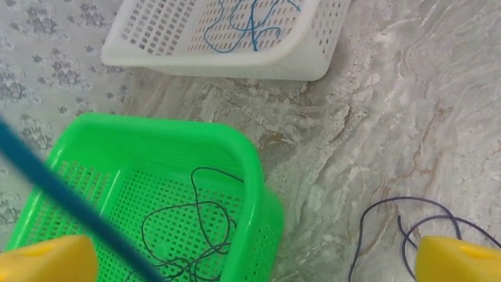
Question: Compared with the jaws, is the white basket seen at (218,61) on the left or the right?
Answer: left

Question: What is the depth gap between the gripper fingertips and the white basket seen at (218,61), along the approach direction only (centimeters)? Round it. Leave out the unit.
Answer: 23

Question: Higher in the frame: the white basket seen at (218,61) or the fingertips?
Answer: the white basket seen at (218,61)

